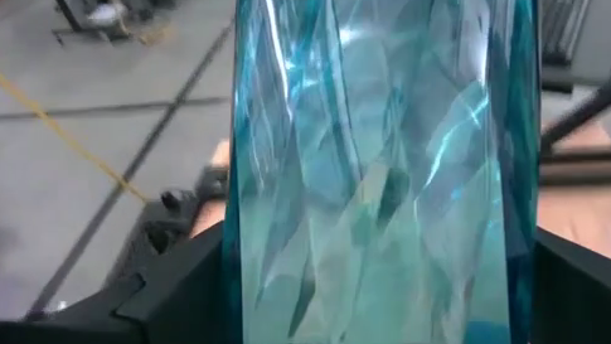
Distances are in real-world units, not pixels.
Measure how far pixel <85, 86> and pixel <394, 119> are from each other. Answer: 382.8 cm
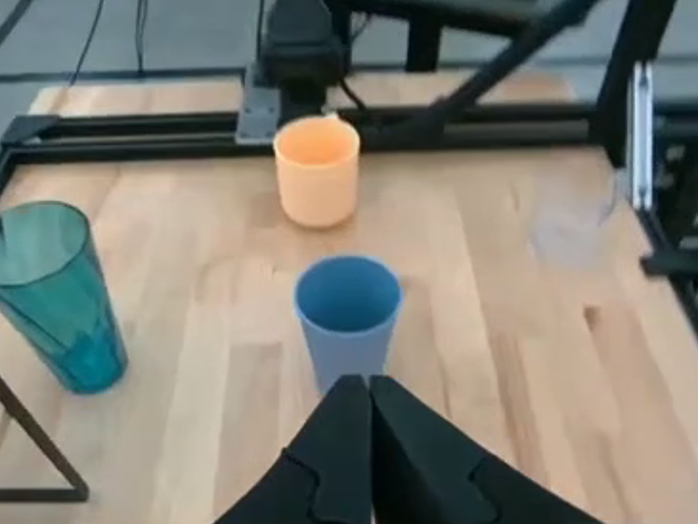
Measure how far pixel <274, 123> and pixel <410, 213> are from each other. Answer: 21.5 cm
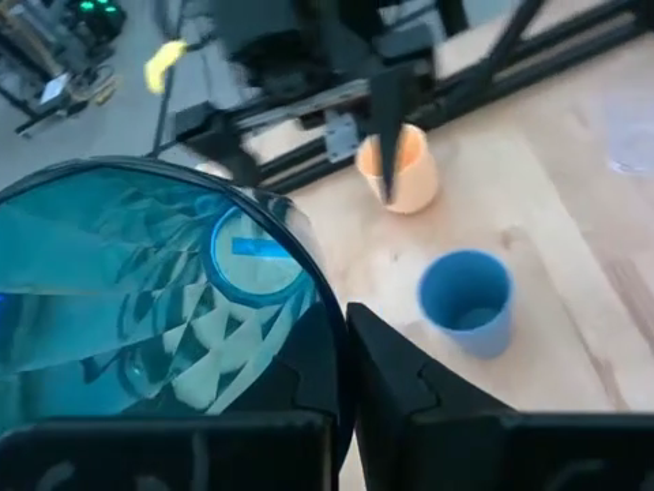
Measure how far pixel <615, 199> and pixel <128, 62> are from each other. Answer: 433.1 cm
